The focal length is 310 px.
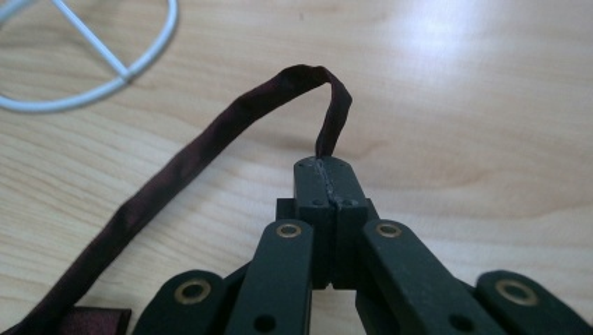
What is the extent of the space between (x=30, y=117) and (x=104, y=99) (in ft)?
0.145

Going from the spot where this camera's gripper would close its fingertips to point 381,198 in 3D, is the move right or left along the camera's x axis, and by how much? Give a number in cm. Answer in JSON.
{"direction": "right", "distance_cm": 3.1}

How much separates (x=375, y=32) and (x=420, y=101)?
0.058 metres

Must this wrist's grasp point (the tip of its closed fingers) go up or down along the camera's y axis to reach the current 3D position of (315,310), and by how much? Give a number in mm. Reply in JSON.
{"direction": "down", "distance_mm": 52}

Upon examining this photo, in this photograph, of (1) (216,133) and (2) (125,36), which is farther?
(2) (125,36)

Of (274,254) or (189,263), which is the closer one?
(274,254)

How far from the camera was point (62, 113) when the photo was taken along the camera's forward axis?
17.9 cm

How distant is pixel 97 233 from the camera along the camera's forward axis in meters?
0.144

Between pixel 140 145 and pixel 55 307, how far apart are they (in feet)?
0.271

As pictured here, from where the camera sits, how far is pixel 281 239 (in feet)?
0.231

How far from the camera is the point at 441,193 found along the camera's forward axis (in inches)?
5.56

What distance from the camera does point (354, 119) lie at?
0.533ft

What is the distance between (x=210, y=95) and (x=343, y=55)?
0.083 meters

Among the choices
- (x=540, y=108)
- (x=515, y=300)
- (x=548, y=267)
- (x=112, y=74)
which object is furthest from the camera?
(x=112, y=74)

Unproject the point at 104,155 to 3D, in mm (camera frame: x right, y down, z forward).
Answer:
(-104, -6, 163)

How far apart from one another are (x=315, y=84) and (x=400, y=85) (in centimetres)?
5.0

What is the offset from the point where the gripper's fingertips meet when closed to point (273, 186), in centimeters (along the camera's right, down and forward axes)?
(-2.0, 0.3, 3.6)

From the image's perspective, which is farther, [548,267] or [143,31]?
[143,31]

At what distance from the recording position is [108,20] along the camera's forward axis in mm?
214

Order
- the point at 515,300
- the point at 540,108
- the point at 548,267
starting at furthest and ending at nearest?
the point at 540,108, the point at 548,267, the point at 515,300

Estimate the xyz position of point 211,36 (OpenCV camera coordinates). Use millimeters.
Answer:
(-55, -86, 200)

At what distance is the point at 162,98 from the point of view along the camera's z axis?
0.178 meters

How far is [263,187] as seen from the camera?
148mm

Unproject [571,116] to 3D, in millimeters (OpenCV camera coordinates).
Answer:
(142, -26, 156)

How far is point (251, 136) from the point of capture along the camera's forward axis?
0.162 m

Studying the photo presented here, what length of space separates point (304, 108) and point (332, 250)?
0.336 ft

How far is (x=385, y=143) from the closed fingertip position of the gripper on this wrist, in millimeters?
59
